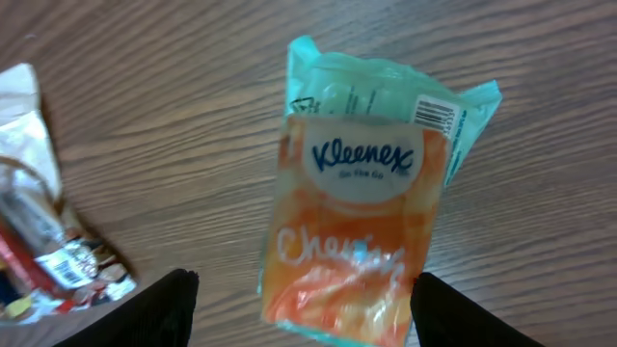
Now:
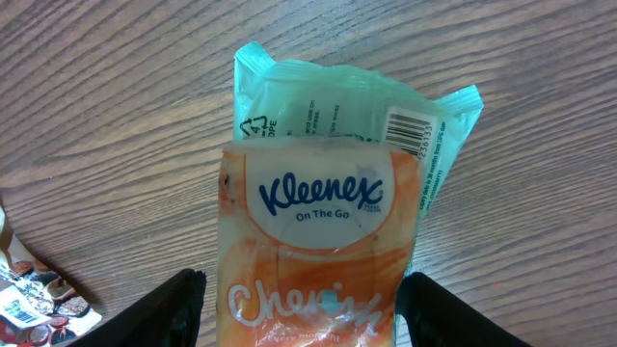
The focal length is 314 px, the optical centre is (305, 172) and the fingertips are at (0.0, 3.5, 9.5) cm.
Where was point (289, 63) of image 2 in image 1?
[333, 55]
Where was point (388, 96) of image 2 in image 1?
[418, 87]
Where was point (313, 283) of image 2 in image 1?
[348, 232]
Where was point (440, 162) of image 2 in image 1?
[460, 144]
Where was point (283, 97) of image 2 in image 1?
[328, 82]
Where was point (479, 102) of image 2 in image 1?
[498, 96]
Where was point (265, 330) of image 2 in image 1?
[304, 269]
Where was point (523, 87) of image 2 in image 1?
[544, 94]
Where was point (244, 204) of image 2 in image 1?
[299, 161]
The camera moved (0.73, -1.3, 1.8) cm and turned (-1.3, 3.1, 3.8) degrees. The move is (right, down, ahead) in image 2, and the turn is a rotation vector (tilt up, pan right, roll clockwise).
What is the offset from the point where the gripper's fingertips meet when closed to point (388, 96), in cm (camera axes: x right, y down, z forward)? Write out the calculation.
Same point in image 1: (418, 87)
Lens distortion: small
Corrected for the turn = (418, 87) rotated by (1.3, -3.1, -3.8) degrees = (394, 74)
Shift in y = 74 - 96 = -22 px
Pixels from centre = 74 - 172 = -98 px
Depth = (focal length * move down - pixels from centre * move ahead) / shift = (314 * (-1.3) - (-98) * 1.8) / (-22) = (-408.2 - (-176.4)) / (-22) = -231.8 / (-22) = 10.5 cm
Right of the camera = (x - centre x) * depth / focal length = (388 - 305) * 10.5 / 314 = 2.8 cm
Down from the camera = (y - centre y) * depth / focal length = (96 - 172) * 10.5 / 314 = -2.5 cm
Offset = (right, down, depth) - fingertips = (2.8, -2.5, 10.5) - (0.0, 3.5, 9.5) = (2.8, -6.0, 1.0) cm
If I closed now, would that point be between the fingertips? no
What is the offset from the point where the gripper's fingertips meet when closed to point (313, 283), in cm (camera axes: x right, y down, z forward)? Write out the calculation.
Same point in image 1: (348, 232)
Lens distortion: small
Corrected for the turn = (348, 232) rotated by (1.3, -3.1, -3.8) degrees = (334, 222)
Shift in y = 222 - 283 = -61 px
Pixels from centre = 222 - 172 = 50 px
Depth = (focal length * move down - pixels from centre * move ahead) / shift = (314 * (-1.3) - 50 * 1.8) / (-61) = (-408.2 - 90) / (-61) = -498.2 / (-61) = 8.2 cm
Right of the camera = (x - centre x) * depth / focal length = (313 - 305) * 8.2 / 314 = 0.2 cm
Down from the camera = (y - centre y) * depth / focal length = (283 - 172) * 8.2 / 314 = 2.9 cm
Offset = (right, down, depth) - fingertips = (0.2, 2.9, 8.2) - (0.0, 3.5, 9.5) = (0.2, -0.6, -1.3) cm
If I closed now, would that point be between the fingertips? maybe
